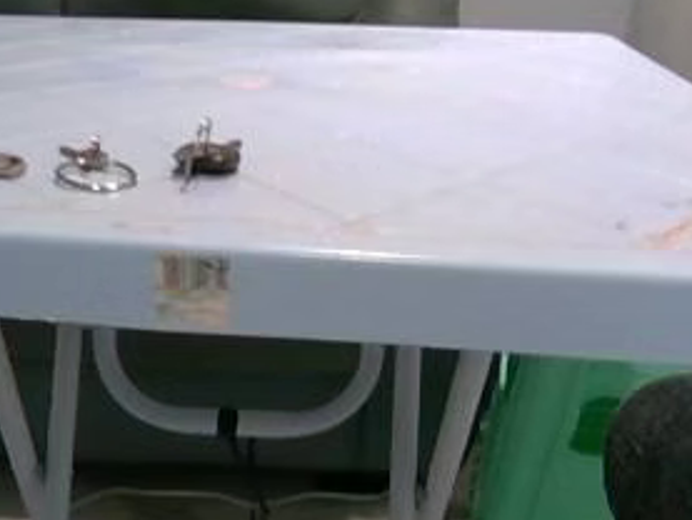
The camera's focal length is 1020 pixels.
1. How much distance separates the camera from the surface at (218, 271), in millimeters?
Approximately 433 mm.
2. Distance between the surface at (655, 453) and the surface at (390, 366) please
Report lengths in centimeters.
Approximately 119.6 cm.
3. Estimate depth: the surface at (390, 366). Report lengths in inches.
Approximately 50.7 in.
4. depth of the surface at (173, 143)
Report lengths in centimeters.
Approximately 59.5 cm.
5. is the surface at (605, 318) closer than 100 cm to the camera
Yep.
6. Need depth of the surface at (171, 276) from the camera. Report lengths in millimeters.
Approximately 432 mm.
